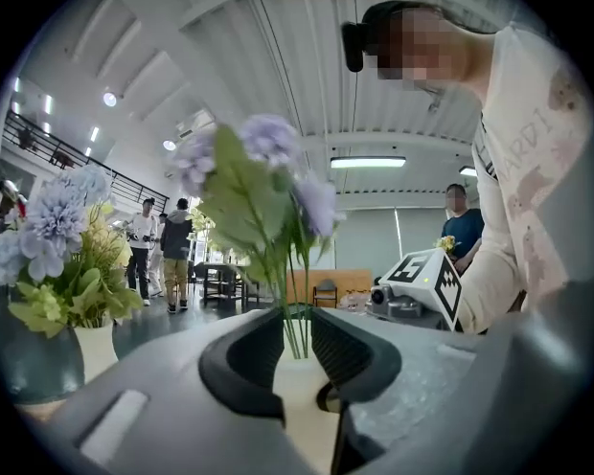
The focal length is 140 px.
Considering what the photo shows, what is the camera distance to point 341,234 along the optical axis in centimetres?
362.0

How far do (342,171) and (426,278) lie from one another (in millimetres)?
3037

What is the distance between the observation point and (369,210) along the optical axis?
142.19 inches

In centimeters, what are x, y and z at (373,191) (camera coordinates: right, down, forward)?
(194.1, -118.5, 334.6)

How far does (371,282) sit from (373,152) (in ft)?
8.967

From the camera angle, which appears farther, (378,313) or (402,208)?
(402,208)

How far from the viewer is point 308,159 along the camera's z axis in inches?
93.86

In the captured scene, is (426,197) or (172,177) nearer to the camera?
(426,197)

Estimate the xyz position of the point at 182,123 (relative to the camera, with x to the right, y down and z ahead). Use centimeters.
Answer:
(-372.8, -375.3, 320.5)

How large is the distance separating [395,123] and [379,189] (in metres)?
1.941

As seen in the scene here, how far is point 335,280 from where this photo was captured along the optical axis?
321.8 cm

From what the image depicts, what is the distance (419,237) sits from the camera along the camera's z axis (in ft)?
10.550

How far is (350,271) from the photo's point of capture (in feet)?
10.579

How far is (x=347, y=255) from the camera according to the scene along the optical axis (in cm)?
349.3

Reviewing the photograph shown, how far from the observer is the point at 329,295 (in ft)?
10.069

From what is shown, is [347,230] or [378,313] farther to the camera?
[347,230]

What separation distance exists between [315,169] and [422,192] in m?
3.046
